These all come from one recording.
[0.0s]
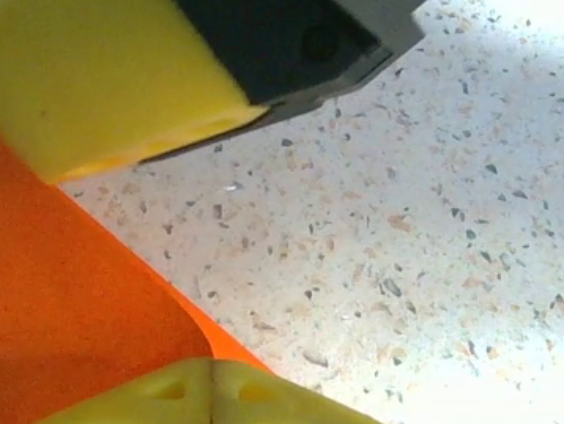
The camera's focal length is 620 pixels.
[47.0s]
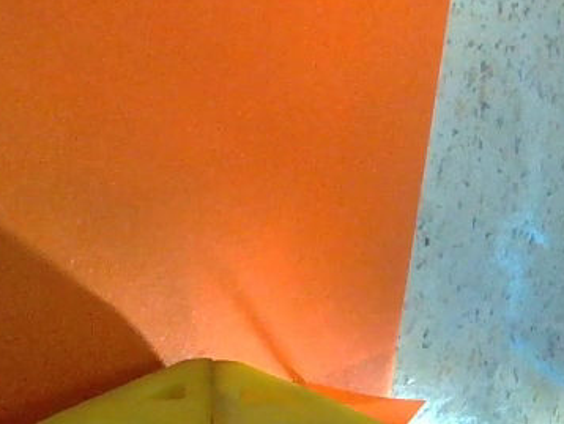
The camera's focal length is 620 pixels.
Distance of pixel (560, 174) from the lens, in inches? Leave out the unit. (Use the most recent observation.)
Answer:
7.7
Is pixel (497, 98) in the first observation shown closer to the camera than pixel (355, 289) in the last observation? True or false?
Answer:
False.
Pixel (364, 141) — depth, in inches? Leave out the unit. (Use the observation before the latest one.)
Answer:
6.4
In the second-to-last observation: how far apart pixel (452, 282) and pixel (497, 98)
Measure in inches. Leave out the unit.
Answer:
2.3
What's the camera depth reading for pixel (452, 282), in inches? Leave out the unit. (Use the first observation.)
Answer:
6.3
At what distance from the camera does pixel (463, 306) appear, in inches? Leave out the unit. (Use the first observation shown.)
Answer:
6.3
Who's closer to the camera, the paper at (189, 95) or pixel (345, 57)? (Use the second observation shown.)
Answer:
paper at (189, 95)
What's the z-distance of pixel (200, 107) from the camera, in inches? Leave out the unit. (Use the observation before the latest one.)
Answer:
3.8
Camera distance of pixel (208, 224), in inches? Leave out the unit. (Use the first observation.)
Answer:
5.7
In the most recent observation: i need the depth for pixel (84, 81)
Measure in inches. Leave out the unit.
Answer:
2.9
